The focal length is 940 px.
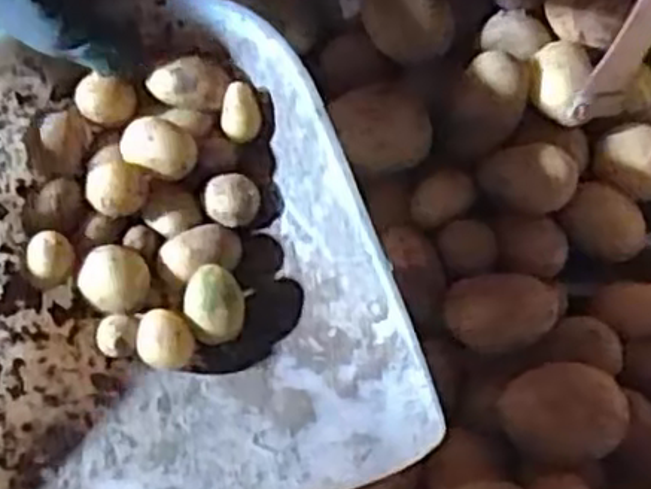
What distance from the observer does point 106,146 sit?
0.45m

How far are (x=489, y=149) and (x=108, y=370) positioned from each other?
0.754ft

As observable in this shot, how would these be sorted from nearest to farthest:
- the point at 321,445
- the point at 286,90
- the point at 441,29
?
the point at 321,445
the point at 286,90
the point at 441,29

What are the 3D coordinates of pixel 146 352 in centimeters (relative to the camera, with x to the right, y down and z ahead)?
(-7.6, 4.6, 40.3)

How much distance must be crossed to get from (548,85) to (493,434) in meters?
0.18

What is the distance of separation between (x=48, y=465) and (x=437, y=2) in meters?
0.31

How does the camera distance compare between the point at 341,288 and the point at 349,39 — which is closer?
the point at 341,288

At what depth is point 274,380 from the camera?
407 millimetres

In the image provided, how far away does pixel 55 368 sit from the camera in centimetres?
41.3

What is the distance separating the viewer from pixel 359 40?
0.54 m

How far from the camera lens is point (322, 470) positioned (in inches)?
14.75

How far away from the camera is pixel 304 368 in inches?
16.10

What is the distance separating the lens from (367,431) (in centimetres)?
38.5

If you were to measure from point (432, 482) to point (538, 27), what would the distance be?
253 millimetres

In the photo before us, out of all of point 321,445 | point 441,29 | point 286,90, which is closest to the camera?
point 321,445

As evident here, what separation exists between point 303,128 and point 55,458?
177 mm

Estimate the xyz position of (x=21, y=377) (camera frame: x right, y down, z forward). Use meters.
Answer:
(-0.128, 0.056, 0.403)

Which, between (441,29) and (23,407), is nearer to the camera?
(23,407)

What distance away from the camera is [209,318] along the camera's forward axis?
408mm

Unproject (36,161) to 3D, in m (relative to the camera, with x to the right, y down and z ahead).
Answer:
(-0.134, -0.039, 0.441)

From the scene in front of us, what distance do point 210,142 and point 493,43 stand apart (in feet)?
0.58

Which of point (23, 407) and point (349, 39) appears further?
point (349, 39)

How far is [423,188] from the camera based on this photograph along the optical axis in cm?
50.3
